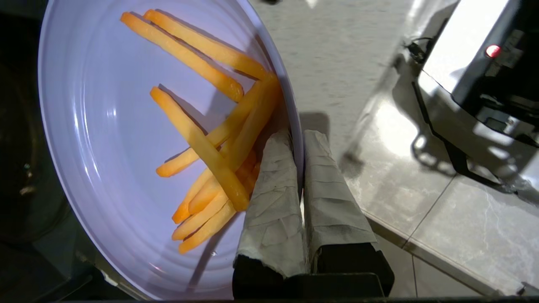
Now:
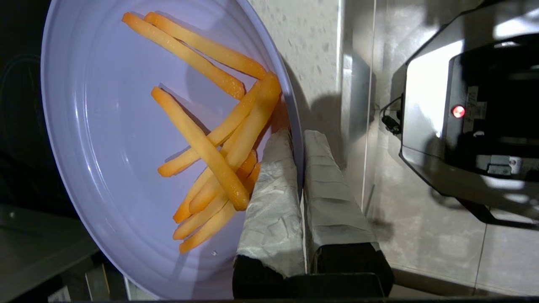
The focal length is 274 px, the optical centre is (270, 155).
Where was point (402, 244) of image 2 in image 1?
[364, 185]
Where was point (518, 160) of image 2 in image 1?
[516, 121]
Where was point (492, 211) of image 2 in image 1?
[469, 161]
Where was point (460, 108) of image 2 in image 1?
[496, 48]
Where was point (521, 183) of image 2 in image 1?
[510, 140]
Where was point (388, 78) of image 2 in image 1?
[428, 16]
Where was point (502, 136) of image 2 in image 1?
[515, 93]
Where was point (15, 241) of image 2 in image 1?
out of view
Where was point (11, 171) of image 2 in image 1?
out of view
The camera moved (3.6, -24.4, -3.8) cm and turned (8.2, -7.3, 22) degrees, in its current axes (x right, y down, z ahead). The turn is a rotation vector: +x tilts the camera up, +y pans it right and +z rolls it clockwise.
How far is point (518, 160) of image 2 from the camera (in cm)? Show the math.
Match in image 1: (516, 121)
Lens distortion: small
Without the rotation = (516, 121) rotated by (-8.2, 7.3, -22) degrees = (549, 53)
Parallax in y = 53 - 160 = -107 px
Pixels from centre = 53 - 155 = -102 px
Depth = (focal length * move down - pixels from centre * move ahead) / parallax = (274 * (-24.4) - (-102) * (-3.8)) / (-107) = (-6685.6 - 387.6) / (-107) = -7073.2 / (-107) = 66.1 cm
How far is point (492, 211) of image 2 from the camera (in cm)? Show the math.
Match in image 1: (469, 161)
Lens distortion: small
Without the rotation = (469, 161) rotated by (-8.2, 7.3, -22) degrees = (519, 112)
Parallax in y = 112 - 211 = -99 px
Pixels from centre = 112 - 155 = -43 px
Depth = (focal length * move down - pixels from centre * move ahead) / parallax = (274 * (-24.4) - (-43) * (-3.8)) / (-99) = (-6685.6 - 163.4) / (-99) = -6849 / (-99) = 69.2 cm
